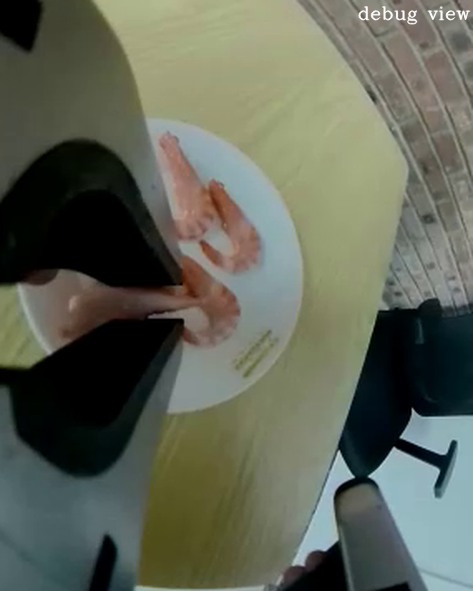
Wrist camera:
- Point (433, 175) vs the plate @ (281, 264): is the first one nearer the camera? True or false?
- false
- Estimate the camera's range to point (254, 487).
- 5.6 in
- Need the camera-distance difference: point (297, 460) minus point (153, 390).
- 3.1 in
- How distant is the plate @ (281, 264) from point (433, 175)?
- 25.2 in
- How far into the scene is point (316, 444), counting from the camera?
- 6.8 in
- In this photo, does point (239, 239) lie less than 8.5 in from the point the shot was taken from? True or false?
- true
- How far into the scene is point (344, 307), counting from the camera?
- 8.2 in
